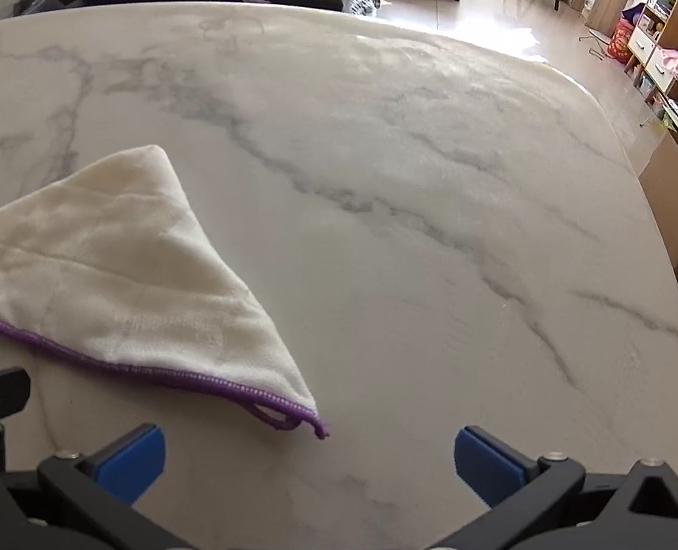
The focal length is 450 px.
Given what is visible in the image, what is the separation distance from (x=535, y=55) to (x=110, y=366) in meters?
2.952

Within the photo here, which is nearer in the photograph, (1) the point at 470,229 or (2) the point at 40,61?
(1) the point at 470,229

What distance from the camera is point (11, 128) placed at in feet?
0.954

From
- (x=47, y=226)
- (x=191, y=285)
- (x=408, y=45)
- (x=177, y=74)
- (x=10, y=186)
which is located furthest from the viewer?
(x=408, y=45)

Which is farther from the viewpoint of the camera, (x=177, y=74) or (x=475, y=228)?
(x=177, y=74)

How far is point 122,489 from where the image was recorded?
0.300 ft

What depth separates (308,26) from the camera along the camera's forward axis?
0.423 m

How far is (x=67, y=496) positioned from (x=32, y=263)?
0.664 feet

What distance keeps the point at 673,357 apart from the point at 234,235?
293 millimetres

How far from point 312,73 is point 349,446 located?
30.6 centimetres

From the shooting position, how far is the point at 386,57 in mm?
397

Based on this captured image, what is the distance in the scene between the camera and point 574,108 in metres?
0.404

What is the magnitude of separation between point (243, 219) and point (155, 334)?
0.301 ft

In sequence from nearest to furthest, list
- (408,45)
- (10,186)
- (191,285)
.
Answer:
(191,285) → (10,186) → (408,45)

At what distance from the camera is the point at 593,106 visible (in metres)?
0.417

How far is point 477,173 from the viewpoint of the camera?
0.306 meters

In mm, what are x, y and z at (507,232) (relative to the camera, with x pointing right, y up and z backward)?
(108, 29, -275)

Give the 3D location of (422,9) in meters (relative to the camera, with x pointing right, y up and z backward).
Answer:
(0.550, 1.714, -2.494)

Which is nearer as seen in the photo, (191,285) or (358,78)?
(191,285)

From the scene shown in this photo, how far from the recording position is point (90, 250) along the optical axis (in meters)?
0.217

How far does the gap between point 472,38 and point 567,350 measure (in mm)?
2647

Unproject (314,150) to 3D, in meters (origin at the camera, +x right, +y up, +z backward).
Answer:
(-0.016, 0.085, -0.297)

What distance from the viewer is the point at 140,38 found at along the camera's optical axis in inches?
15.32
